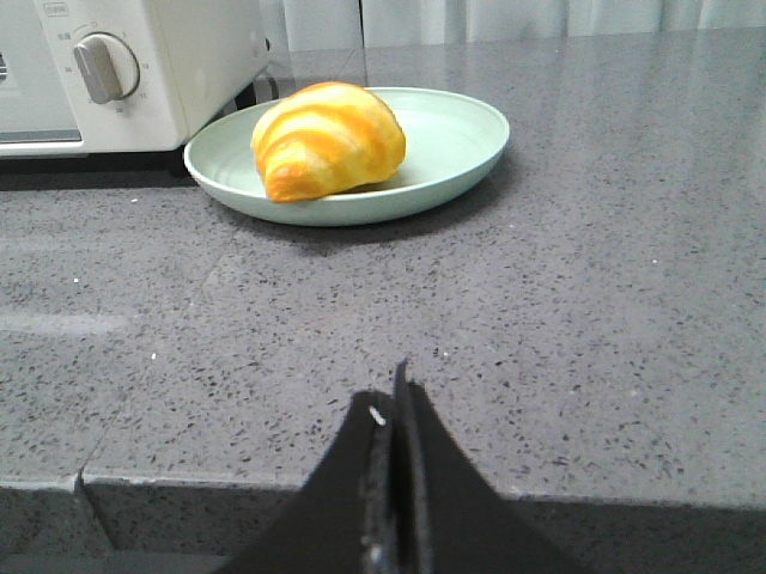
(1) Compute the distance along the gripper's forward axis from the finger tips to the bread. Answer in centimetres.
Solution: 18.8
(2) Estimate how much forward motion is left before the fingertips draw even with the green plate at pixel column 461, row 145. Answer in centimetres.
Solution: 29.2
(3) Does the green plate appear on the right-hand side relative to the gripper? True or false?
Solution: True.
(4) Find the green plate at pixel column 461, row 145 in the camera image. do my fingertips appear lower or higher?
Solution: Lower.
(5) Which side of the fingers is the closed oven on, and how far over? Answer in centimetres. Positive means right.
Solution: -13.8
